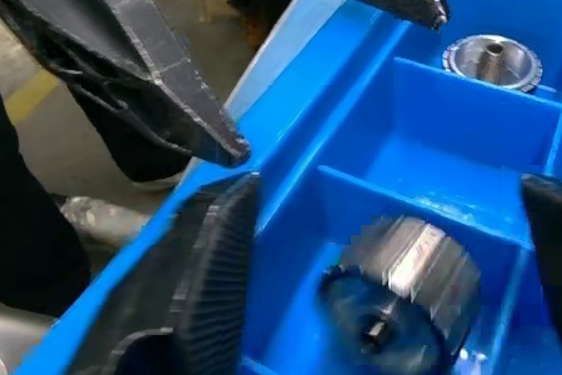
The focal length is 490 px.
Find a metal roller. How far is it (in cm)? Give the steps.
Location: (400, 294)
Endpoints: (351, 244), (458, 351)
Size in pixels = √((458 - 351)² + (351 - 244)²) = 151 px
Actual size ≈ 3.5 cm
Depth = focal length × actual size / size in pixels = 490 × 3.5 / 151 = 11.4 cm
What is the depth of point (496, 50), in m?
0.18
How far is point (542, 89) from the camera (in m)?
0.19
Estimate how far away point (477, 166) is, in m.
0.17
